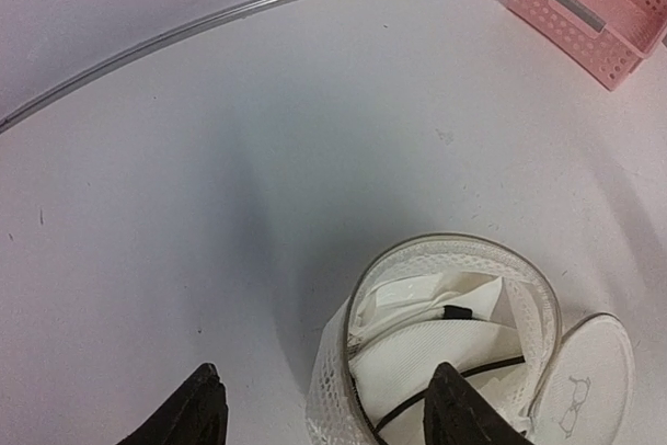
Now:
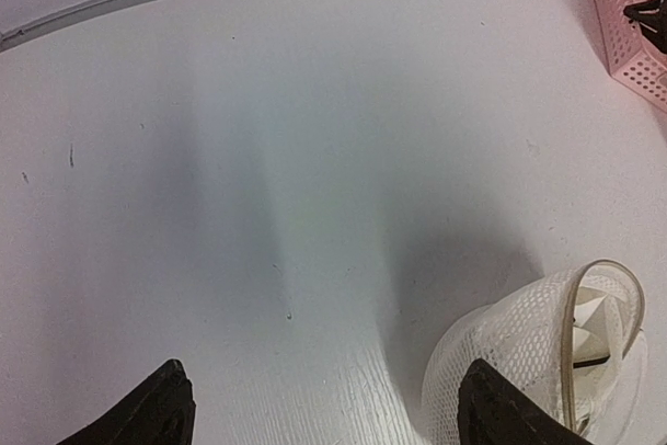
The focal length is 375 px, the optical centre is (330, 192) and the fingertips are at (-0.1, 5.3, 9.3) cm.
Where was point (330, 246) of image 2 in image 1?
[232, 263]
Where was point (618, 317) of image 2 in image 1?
[528, 301]
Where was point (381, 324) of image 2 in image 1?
[282, 334]
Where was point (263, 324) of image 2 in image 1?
[179, 339]
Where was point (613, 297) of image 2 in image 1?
[511, 279]
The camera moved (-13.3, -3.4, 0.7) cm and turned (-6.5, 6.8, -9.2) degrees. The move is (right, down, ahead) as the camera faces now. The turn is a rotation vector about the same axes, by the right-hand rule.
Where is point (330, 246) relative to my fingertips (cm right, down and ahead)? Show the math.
Match in image 1: (232, 263)
Lens distortion: small
Without the rotation = (232, 263) rotated by (6.5, -6.8, 9.2) degrees = (177, 201)
Parallax in x = 177 - 330 = -153 px
Pixels from centre = 177 - 330 = -153 px
Depth = (focal length · move right - pixels from centre · move ahead) / parallax = (375 · (-13.3) - (-153) · 0.7) / (-153) = (-4987.5 - (-107.1)) / (-153) = -4880.4 / (-153) = 31.9 cm
Right of the camera = (x - centre x) · depth / focal length = (330 - 330) · 31.9 / 375 = 0.0 cm
Down from the camera = (y - centre y) · depth / focal length = (246 - 192) · 31.9 / 375 = 4.6 cm
From the fingertips = (right, down, depth) - fingertips = (0.0, 4.6, 31.9) - (-0.1, 5.3, 9.3) = (0.1, -0.7, 22.6) cm
Between the fingers? no
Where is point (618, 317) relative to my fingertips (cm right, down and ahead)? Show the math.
Match in image 1: (528, 301)
Lens distortion: too large to triangulate
Estimated depth ≈ 21.5 cm
Right of the camera ≈ 21.9 cm
Down from the camera ≈ 9.5 cm
From the fingertips = (right, down, depth) - fingertips = (21.9, 9.5, 21.5) - (-0.1, 5.3, 9.3) = (22.0, 4.2, 12.2) cm
Between the fingers? no
